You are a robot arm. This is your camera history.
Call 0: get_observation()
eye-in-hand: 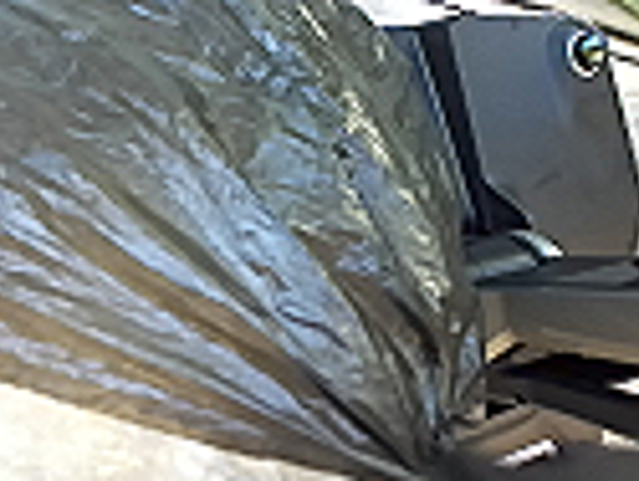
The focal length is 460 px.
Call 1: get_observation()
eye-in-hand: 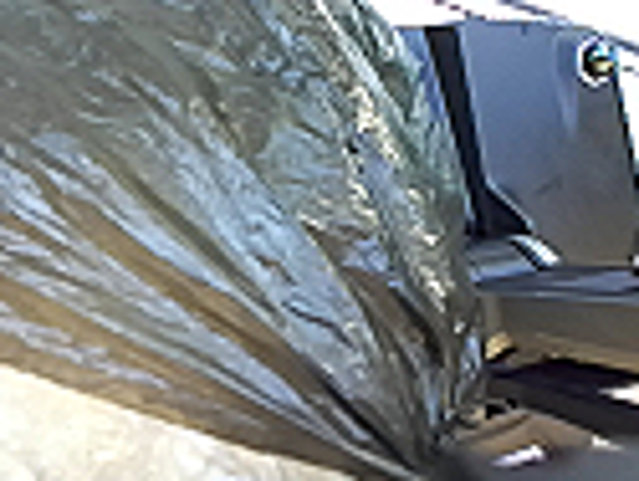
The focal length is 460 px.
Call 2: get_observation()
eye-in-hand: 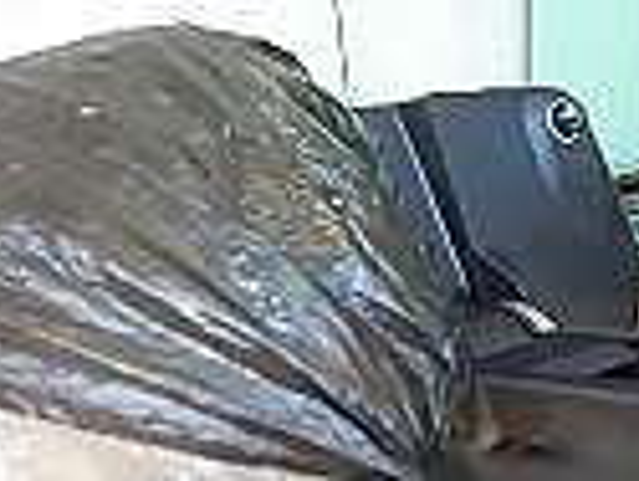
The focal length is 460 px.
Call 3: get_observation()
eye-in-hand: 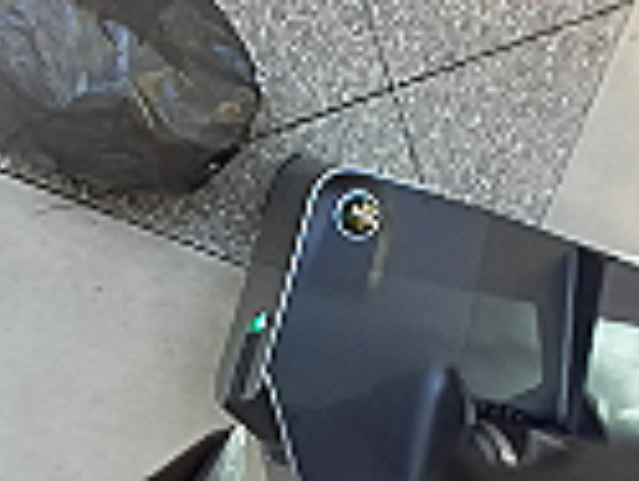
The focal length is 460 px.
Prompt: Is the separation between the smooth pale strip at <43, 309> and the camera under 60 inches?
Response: Yes.

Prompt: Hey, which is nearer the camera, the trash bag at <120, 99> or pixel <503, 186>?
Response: The trash bag at <120, 99>.

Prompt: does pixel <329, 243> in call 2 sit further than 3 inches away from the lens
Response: Yes.

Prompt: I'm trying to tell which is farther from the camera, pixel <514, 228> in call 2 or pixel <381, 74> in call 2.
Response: Pixel <381, 74> in call 2.

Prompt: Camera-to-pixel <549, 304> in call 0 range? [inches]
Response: Around 10.7 inches.

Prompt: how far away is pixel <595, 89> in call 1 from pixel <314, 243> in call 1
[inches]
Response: Around 22.2 inches.

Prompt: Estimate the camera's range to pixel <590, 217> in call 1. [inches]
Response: Around 21.5 inches.

